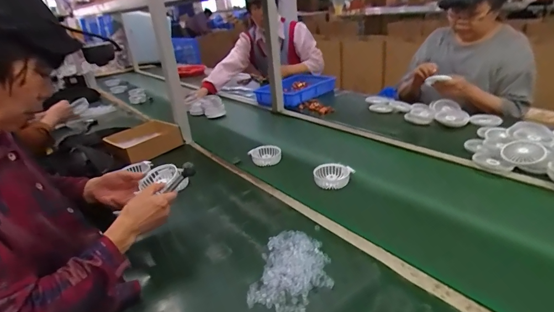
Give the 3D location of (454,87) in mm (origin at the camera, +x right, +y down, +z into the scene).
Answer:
(617, -240, 1185)

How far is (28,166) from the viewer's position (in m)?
0.621

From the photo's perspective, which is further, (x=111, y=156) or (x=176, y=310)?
(x=111, y=156)

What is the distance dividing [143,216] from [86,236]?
0.155 m

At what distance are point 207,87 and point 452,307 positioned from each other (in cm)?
150.4

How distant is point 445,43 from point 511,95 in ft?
1.030

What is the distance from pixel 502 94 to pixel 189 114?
4.060 feet

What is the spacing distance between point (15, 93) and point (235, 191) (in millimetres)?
498

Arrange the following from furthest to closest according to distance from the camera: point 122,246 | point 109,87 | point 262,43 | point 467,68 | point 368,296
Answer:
point 109,87 → point 262,43 → point 467,68 → point 122,246 → point 368,296

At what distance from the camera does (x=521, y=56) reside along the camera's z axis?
1.169 metres

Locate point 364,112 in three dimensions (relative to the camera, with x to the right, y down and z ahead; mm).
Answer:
(346, -174, 1331)

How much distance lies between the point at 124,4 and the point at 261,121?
849 millimetres

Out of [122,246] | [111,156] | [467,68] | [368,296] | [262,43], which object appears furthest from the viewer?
[262,43]

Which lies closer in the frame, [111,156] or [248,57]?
[111,156]

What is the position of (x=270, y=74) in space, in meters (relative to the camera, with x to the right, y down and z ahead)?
(-0.026, -0.320, 1.313)

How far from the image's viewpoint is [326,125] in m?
1.220

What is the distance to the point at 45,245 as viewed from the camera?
0.549m

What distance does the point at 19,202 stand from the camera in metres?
0.548

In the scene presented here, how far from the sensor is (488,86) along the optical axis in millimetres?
1237

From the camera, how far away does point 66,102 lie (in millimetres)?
1517

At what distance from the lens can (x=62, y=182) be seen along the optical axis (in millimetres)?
776

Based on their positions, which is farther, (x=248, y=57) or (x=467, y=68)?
(x=248, y=57)

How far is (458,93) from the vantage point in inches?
47.08
